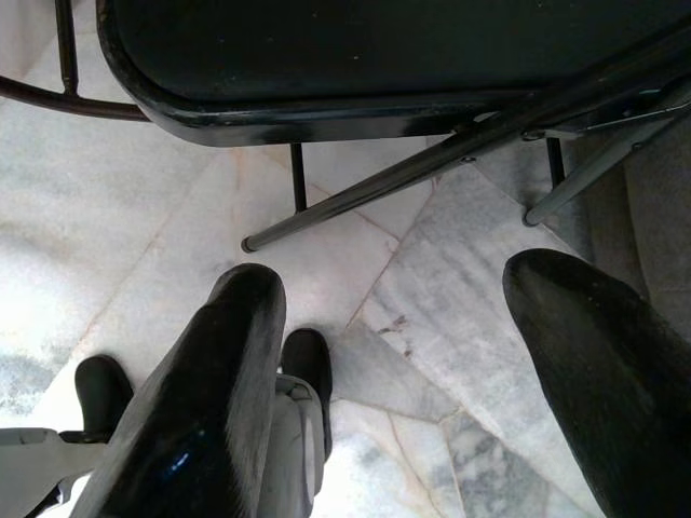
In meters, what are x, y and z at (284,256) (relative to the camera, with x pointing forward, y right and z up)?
(0.636, -0.089, -0.003)

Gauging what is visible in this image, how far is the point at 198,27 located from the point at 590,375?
248 millimetres

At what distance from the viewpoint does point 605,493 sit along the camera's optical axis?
0.237 feet

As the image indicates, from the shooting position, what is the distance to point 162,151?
64.7 centimetres

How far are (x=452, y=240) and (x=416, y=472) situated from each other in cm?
33.4

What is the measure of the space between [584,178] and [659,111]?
20.2 cm

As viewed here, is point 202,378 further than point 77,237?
No

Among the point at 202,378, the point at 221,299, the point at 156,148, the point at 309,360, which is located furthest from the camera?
the point at 156,148

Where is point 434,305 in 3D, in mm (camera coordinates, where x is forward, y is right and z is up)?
(633, 128, -75)

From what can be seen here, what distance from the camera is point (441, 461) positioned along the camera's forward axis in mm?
617

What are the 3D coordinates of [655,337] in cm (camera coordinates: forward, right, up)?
(6.4, 4.6, -1.2)

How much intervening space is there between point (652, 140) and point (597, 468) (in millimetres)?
341

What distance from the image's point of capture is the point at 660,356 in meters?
0.062

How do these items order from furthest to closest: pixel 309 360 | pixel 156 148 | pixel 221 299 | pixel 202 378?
pixel 156 148 → pixel 309 360 → pixel 221 299 → pixel 202 378

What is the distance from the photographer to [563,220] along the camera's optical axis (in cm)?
64.3

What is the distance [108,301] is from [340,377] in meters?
0.351

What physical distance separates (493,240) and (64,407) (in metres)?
0.660

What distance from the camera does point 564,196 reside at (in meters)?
0.494

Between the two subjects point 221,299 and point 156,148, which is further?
point 156,148

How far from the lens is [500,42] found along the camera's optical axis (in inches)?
9.24

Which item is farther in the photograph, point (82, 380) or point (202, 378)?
point (82, 380)

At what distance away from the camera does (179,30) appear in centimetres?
23.6

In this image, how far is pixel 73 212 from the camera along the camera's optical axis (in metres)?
0.639
